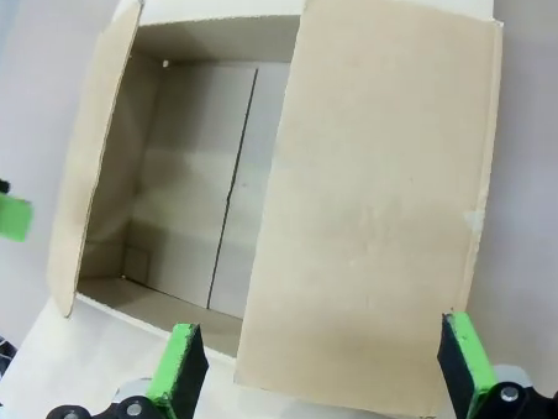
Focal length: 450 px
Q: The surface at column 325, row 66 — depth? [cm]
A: 24.5
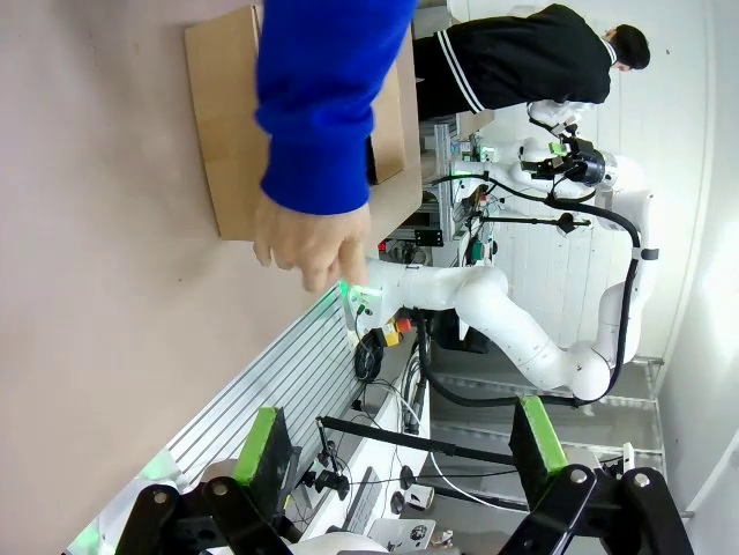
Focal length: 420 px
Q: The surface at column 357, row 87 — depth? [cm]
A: 27.0
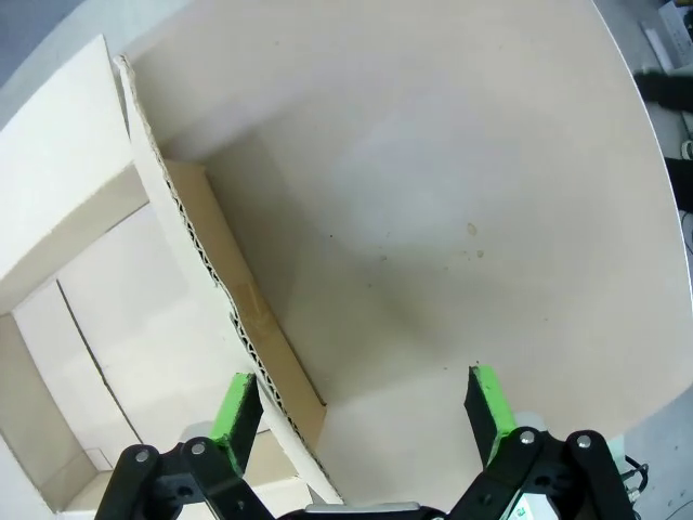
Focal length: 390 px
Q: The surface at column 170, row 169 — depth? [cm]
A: 25.9
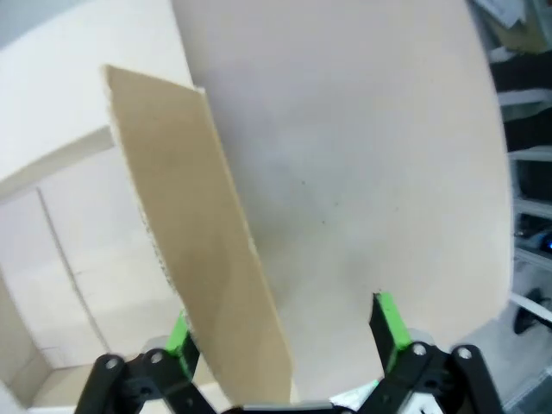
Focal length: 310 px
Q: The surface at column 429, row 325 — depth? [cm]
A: 41.0
